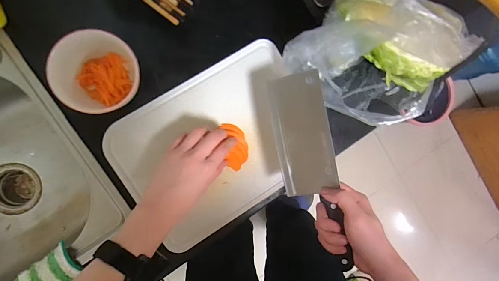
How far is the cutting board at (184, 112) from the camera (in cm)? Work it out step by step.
Endpoints: (111, 167), (281, 56)
True size ≈ 34.5 cm
Size in the image = √((281 - 111)² + (167 - 56)²) = 203 px
Focal length ≈ 280 px
Depth = focal length · true size / size in the image = 280 · 34.5 / 203 = 47.6 cm
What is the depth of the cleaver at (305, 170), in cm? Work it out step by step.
Endpoints: (305, 71), (343, 271)
True size ≈ 29.9 cm
Size in the image = √((343 - 305)² + (271 - 71)²) = 204 px
Depth = focal length · true size / size in the image = 280 · 29.9 / 204 = 41.0 cm
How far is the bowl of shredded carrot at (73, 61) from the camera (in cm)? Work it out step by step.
Endpoints: (45, 71), (139, 71)
True size ≈ 14.1 cm
Size in the image = 139 - 45 = 94 px
Depth = focal length · true size / size in the image = 280 · 14.1 / 94 = 42.0 cm
